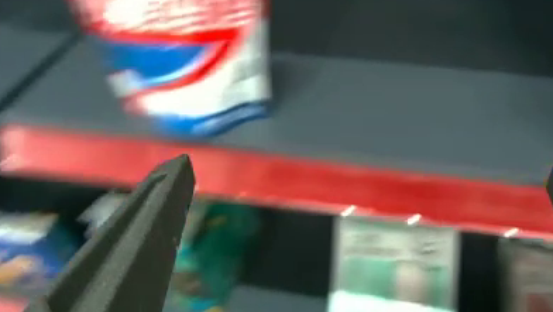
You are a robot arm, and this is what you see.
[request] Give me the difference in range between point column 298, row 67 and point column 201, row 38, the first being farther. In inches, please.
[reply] Approximately 4.1 in
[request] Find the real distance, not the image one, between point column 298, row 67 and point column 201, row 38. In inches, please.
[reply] Approximately 5.0 in
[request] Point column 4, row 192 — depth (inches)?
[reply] Approximately 34.5 in
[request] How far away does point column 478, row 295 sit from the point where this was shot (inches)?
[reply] Approximately 26.1 in
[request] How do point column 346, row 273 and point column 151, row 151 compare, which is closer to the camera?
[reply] Point column 151, row 151
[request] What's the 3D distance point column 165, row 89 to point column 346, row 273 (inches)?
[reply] Approximately 14.8 in
